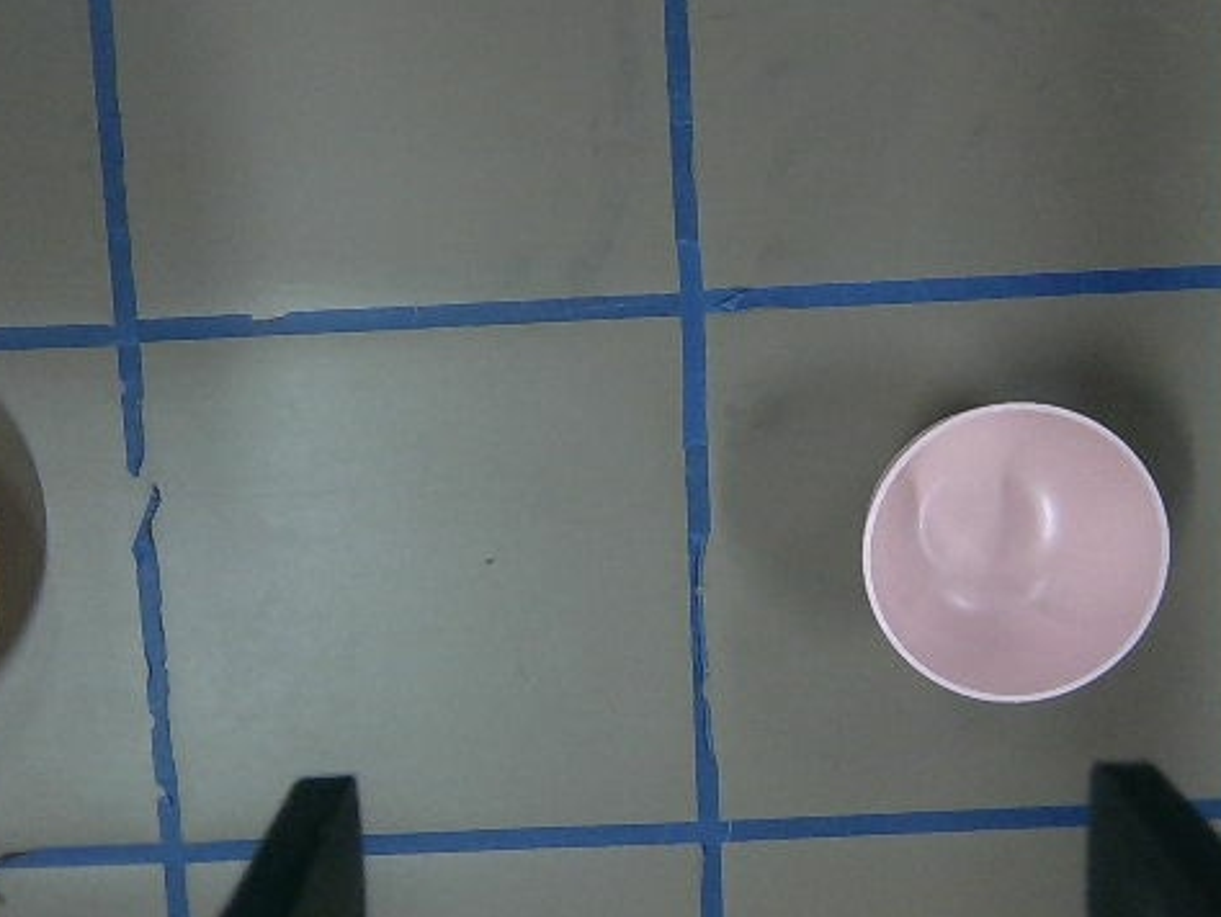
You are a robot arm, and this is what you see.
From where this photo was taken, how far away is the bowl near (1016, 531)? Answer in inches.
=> 20.7 inches
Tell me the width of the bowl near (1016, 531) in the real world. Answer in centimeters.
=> 11.9 centimeters
